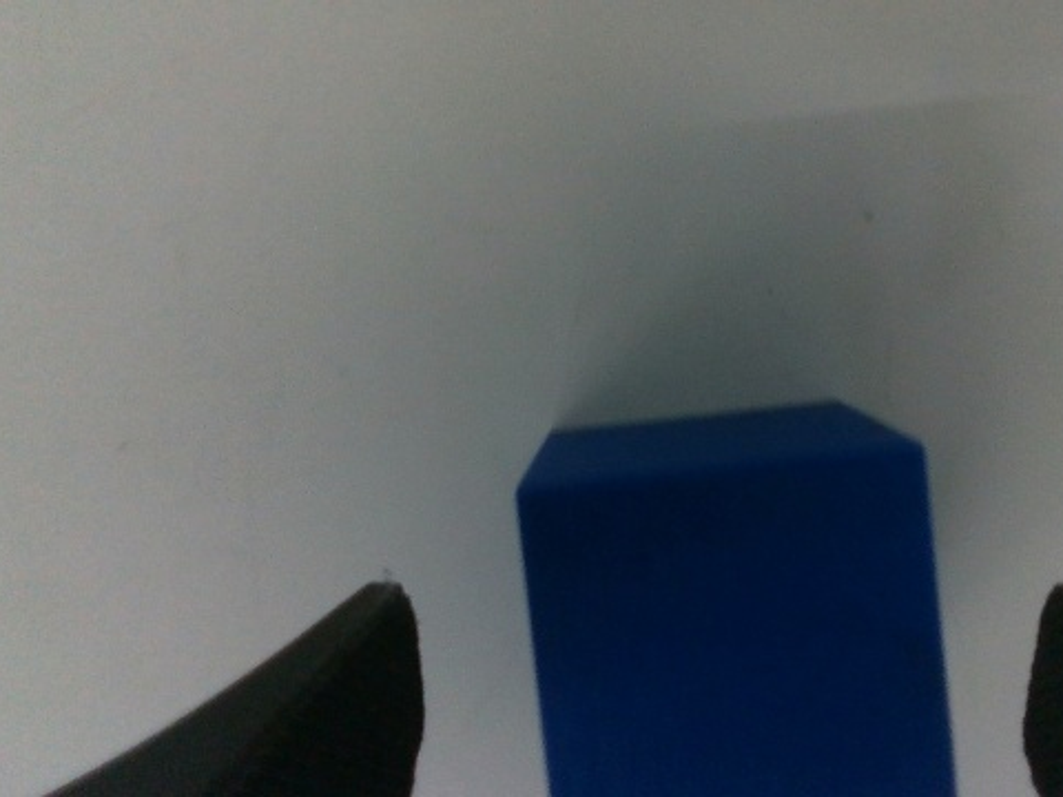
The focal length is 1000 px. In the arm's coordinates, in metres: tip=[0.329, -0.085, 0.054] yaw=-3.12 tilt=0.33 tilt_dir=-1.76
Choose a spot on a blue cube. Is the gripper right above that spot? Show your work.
Blue cube: pixel (727, 596)
Going straight down, the gripper lands at: (718, 673)
Error right in the picture: about 0.000 m
Error up in the picture: about 0.011 m
Picture right, in the arm's axes = (cos(yaw), sin(yaw)) = (cos(-3.12), sin(-3.12)) = (-1.000, -0.022)
Picture up, in the arm's axes = (-sin(yaw), cos(yaw)) = (0.022, -1.000)
Move = error right * picture right + error up * picture up = 0.000 * (-1.000, -0.022) + 0.011 * (0.022, -1.000) = (0.000, -0.011) m
Goal = tip + move = (0.329, -0.085) + (0.000, -0.011) = (0.329, -0.096) m
Length of the move = sqrt(0.000^2 + (-0.011)^2) = 0.011 m
Lined up (within 0.02 m)? 0.011 < 0.02, so yes
